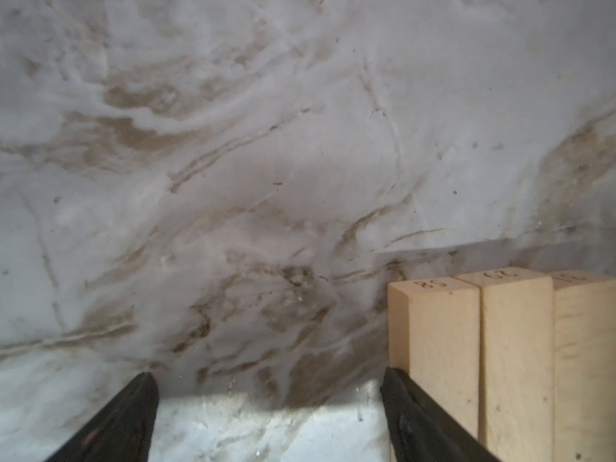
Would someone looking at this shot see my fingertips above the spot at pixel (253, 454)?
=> Yes.
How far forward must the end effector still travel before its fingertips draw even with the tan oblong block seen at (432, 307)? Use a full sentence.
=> The tan oblong block seen at (432, 307) lies ahead of the gripper tips, along the gripper axis, by 0.7 centimetres.
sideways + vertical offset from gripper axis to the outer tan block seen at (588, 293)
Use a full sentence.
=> In the wrist camera view, aligning the jaws with the outer tan block seen at (588, 293) takes a move of 10.7 centimetres to the right and 3.1 centimetres up.
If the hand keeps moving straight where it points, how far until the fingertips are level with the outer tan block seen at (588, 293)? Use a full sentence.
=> Ignoring sideways offset, the outer tan block seen at (588, 293) is ahead of the fingertips along the approach axis by 1.0 centimetres.
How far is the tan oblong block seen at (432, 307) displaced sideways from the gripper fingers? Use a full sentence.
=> To be in line with the tan oblong block seen at (432, 307), the fingertips should slide 5.2 centimetres to the right.
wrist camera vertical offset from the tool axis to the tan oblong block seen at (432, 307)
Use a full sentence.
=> In the gripper frame, the vertical correction needed to align with the tan oblong block seen at (432, 307) is 2.9 centimetres up.
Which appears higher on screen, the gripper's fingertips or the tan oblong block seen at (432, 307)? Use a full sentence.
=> The tan oblong block seen at (432, 307) is higher in the image.
